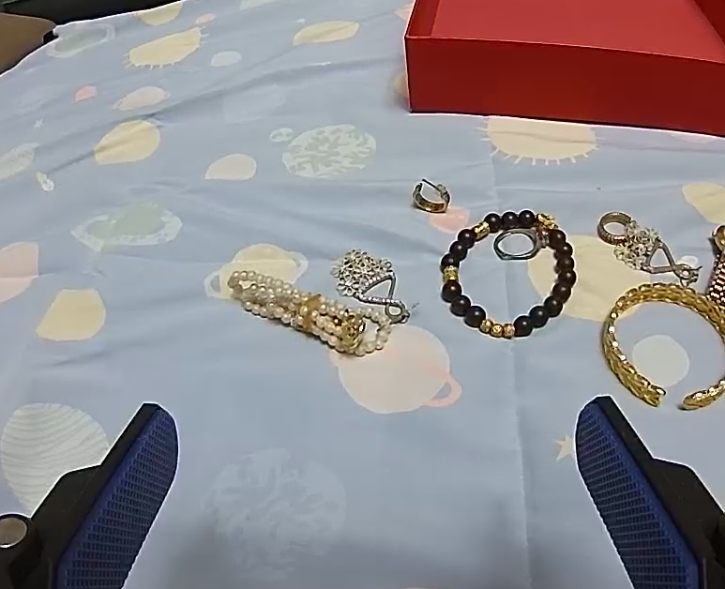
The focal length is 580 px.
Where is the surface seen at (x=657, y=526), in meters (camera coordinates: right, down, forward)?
(0.045, 0.036, 0.076)

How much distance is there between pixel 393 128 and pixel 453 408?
0.178 metres

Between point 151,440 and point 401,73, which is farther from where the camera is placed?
point 401,73

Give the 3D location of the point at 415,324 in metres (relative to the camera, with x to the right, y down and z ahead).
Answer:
(0.021, 0.012, 0.232)

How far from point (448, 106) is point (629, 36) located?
0.606ft

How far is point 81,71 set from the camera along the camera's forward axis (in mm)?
434

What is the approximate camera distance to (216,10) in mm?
470

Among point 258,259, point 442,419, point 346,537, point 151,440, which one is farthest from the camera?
point 258,259

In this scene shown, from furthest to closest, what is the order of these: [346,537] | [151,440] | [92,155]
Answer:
[92,155] > [346,537] > [151,440]

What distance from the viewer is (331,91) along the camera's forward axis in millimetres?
357

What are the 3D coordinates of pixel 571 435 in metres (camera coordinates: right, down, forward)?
(0.073, 0.051, 0.193)

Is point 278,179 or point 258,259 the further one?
point 278,179

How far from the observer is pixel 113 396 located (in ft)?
0.724

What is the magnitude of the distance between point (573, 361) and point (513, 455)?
1.82 inches

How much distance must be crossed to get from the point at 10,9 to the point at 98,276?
1186mm

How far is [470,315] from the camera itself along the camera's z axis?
22.8 centimetres

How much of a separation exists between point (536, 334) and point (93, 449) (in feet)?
0.592

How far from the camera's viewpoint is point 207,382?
0.224 meters

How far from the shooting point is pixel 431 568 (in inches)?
6.68

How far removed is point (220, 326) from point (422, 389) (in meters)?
0.089

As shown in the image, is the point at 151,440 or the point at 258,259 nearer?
the point at 151,440

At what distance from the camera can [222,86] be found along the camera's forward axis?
38.0cm

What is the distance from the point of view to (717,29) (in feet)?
1.222
